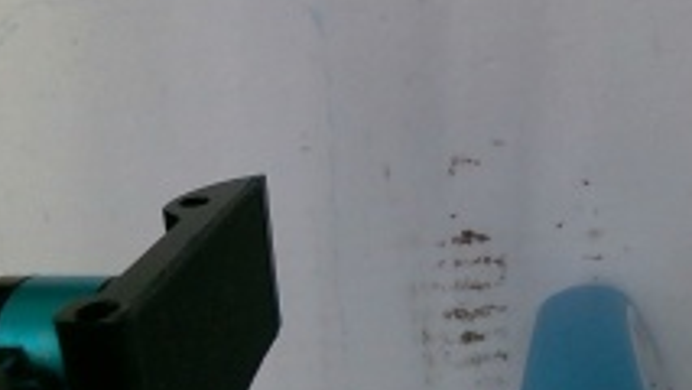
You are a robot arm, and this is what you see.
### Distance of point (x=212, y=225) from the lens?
93 millimetres

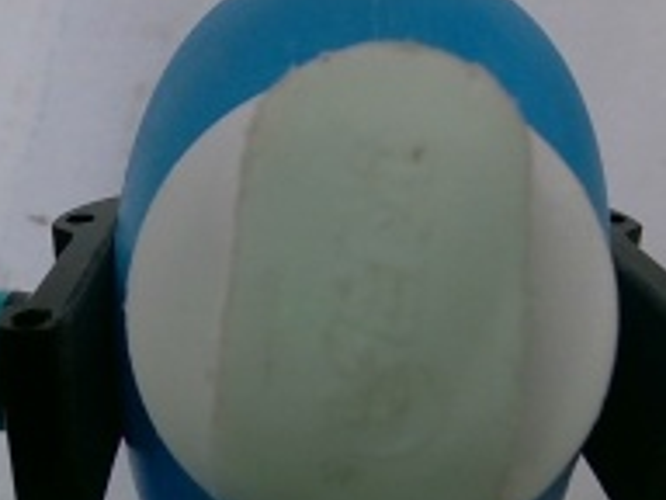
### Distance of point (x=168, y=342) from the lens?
72 millimetres

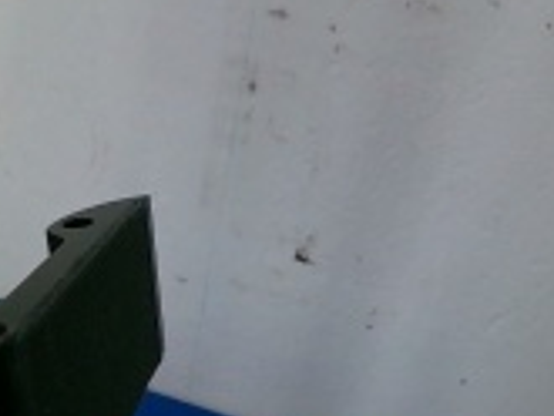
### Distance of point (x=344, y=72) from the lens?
300 millimetres

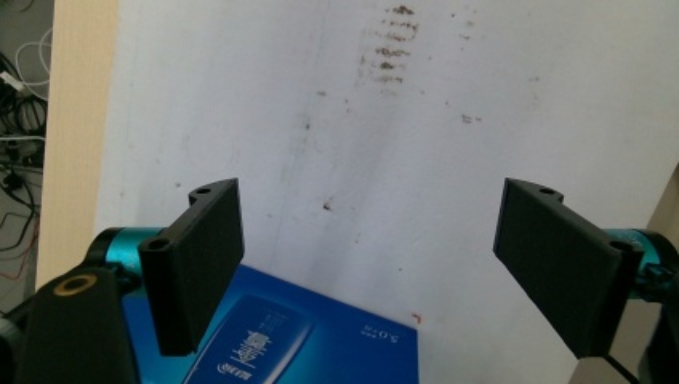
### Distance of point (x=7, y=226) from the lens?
1277 millimetres

